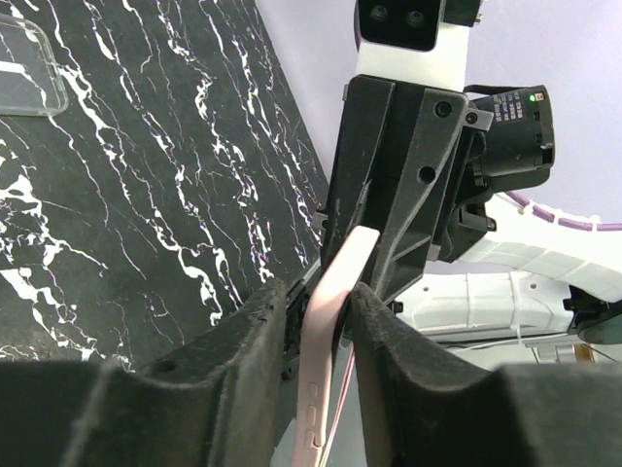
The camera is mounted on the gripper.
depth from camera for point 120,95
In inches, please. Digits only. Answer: 16.3
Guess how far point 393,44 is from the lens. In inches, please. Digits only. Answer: 8.5
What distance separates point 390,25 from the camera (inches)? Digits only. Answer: 8.3
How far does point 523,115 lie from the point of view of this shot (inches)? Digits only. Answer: 10.5
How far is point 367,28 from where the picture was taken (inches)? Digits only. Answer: 8.5
